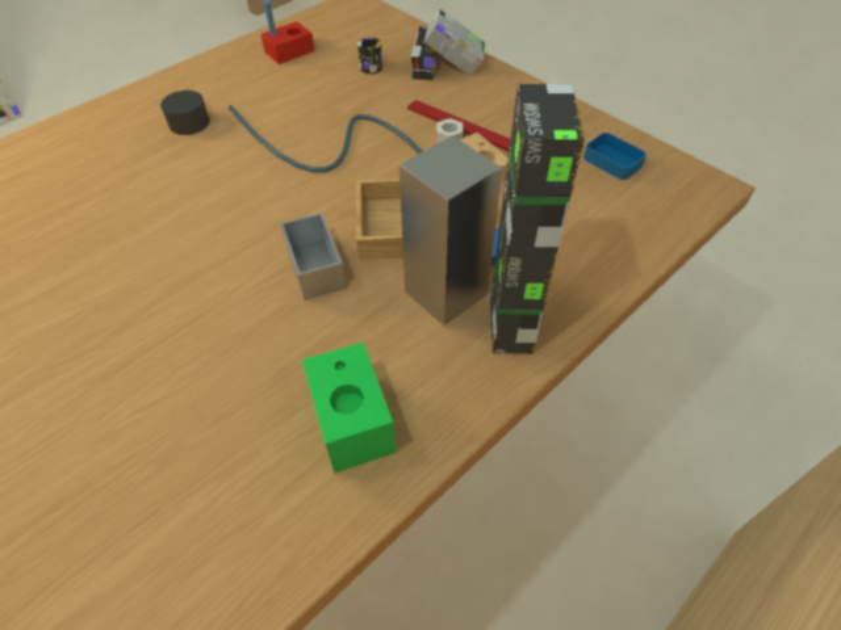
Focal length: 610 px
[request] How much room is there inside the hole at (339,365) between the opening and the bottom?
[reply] 0.7 cm
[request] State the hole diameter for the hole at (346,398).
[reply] 2.7 cm
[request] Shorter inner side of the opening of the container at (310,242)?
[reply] 3.9 cm
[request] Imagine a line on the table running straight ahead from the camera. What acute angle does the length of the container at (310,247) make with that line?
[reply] 20 degrees
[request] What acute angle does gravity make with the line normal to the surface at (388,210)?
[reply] 0 degrees
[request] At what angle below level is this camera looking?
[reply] 52 degrees
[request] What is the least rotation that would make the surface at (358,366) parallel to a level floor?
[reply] 0 degrees
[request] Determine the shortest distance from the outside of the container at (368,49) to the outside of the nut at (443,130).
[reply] 16.7 cm
